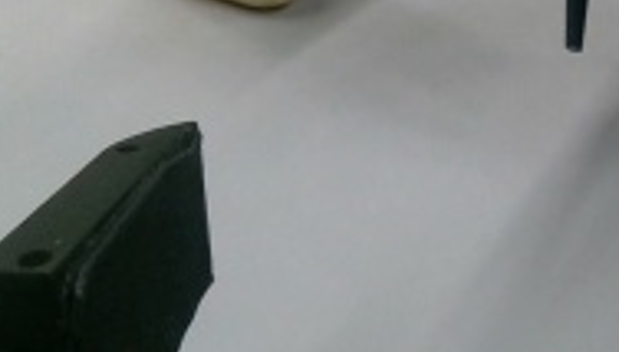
**Question:** Can you tell how far the point at <24, 195> is from the camera?
Options: 274 millimeters | 164 millimeters
**Answer:** 274 millimeters

**Question:** Which sits further from the lens, the point at <554, 34> or the point at <297, 139>?
Options: the point at <554, 34> | the point at <297, 139>
**Answer:** the point at <554, 34>

**Question:** How far back from the lens is the point at <479, 264>?
Options: 438 millimeters | 258 millimeters | 1261 millimeters | 743 millimeters
**Answer:** 258 millimeters

**Question:** Camera distance of the point at <255, 123>?
Options: 138 millimeters | 313 millimeters | 208 millimeters
**Answer:** 313 millimeters

**Question:** Report the depth value at the point at <225, 185>.
Options: 2121 millimeters | 284 millimeters | 555 millimeters | 1084 millimeters
**Answer:** 284 millimeters

**Question:** What's the camera depth reading for the point at <538, 205>?
Options: 150 millimeters | 79 millimeters | 42 millimeters | 283 millimeters
**Answer:** 283 millimeters

